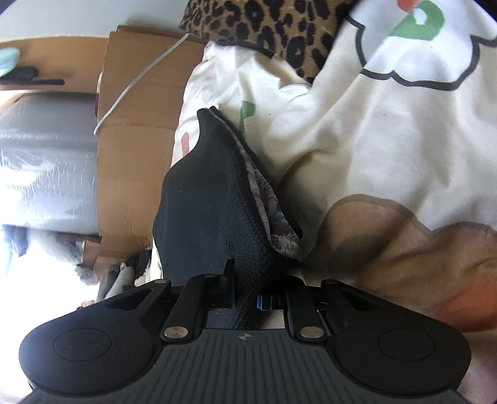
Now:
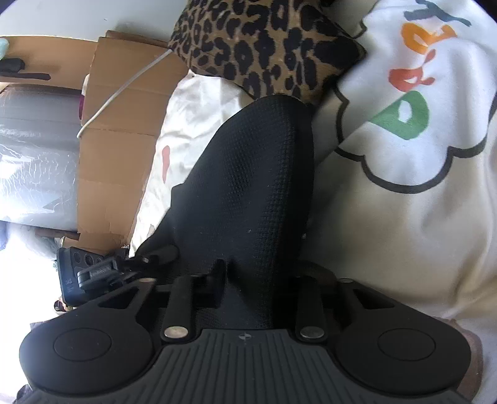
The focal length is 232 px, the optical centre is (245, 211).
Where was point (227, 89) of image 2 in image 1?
[242, 53]
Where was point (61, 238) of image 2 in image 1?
[82, 242]
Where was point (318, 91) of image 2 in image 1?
[332, 20]
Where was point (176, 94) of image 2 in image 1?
[192, 80]
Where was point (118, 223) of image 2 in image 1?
[141, 224]
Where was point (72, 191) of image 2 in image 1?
[91, 192]
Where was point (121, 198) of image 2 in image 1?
[142, 196]
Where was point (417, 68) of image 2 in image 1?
out of view
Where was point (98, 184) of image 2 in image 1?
[117, 182]
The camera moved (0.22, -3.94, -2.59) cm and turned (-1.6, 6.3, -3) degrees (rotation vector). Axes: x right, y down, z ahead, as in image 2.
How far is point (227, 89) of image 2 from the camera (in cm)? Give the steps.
Same point in image 1: (242, 53)
Lens distortion: too large to triangulate
Depth by eye ≈ 21.3 cm
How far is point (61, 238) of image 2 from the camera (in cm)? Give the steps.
Same point in image 1: (82, 242)
Lens distortion: too large to triangulate
Depth by eye ≈ 70.6 cm
